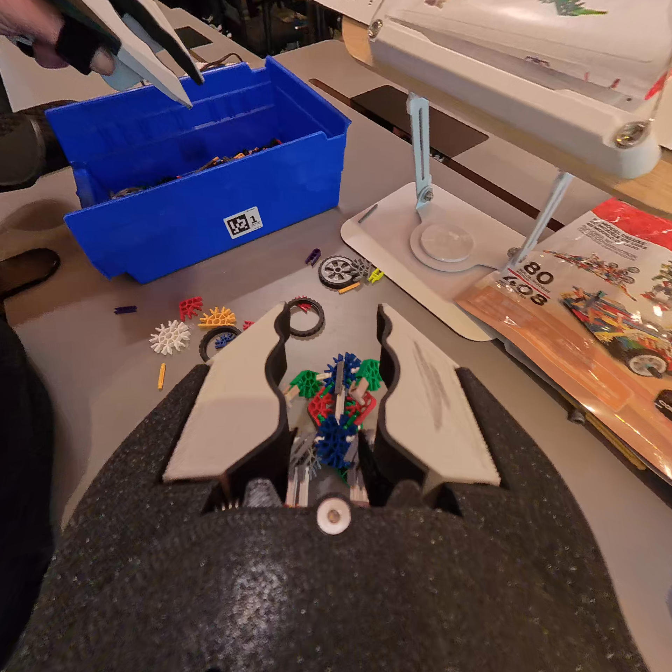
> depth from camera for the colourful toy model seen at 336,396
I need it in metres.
0.235
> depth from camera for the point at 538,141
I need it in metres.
0.171
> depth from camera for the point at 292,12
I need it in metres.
2.409
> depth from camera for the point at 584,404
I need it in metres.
0.230
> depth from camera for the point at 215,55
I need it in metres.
1.006
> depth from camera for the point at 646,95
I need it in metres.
0.137
